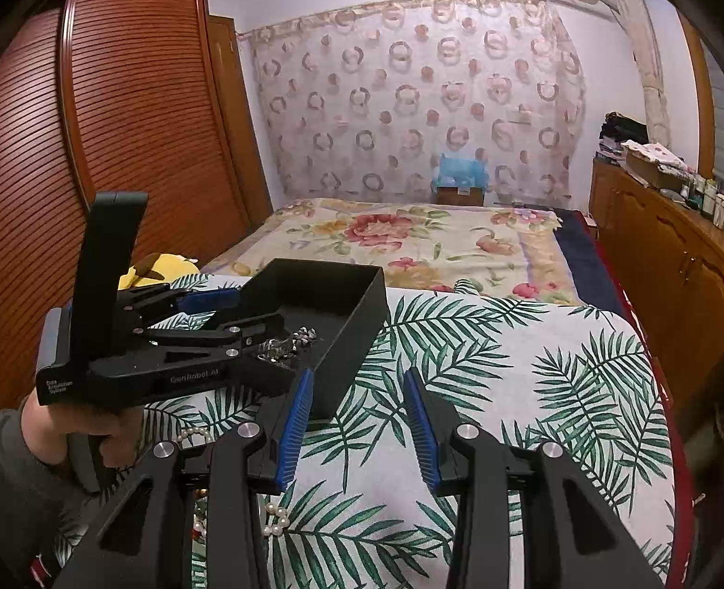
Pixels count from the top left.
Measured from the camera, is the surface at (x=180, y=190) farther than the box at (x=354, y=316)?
Yes
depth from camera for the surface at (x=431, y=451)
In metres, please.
0.071 m
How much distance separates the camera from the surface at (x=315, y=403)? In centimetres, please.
18.9 cm
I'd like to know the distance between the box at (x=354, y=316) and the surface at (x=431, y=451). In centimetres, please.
14.9 cm
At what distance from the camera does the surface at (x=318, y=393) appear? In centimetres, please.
18.0 cm
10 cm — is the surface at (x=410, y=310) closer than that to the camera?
No
